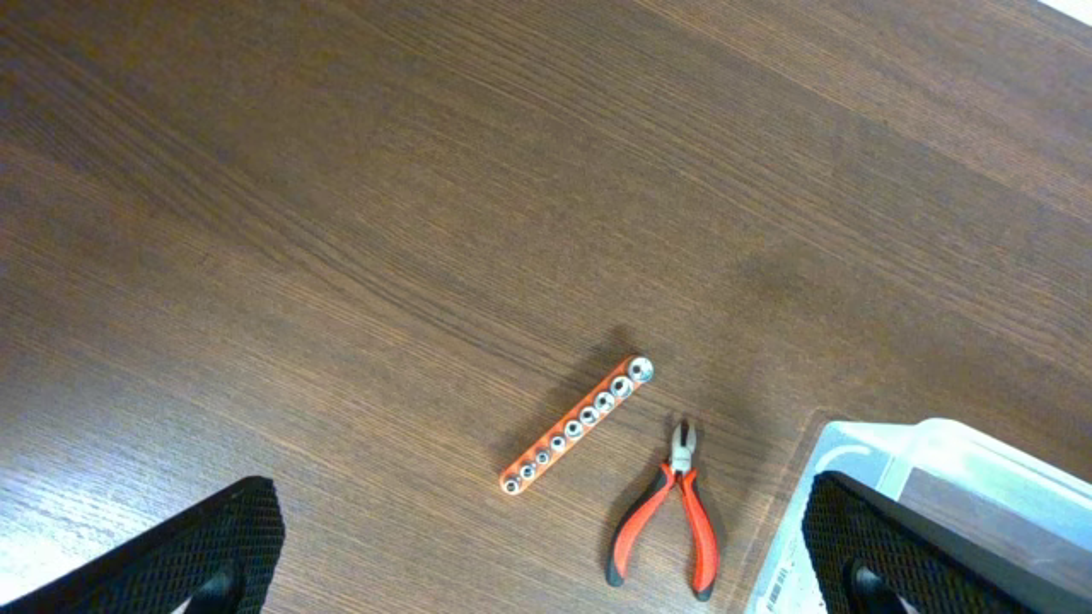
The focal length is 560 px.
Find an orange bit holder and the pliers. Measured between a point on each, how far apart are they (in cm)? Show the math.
Orange bit holder: pixel (635, 367), depth ≈ 35.9 cm
Pliers: pixel (676, 471), depth ≈ 35.6 cm
Offset across the image ≈ 7.2 cm
Depth offset = 35.9 − 35.6 = 0.3 cm
Distance = √(offset across the image² + depth offset²) = √(7.2² + 0.3²) = 7.2 cm
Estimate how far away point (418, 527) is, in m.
0.348
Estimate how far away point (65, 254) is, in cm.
34.8
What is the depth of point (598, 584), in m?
0.353
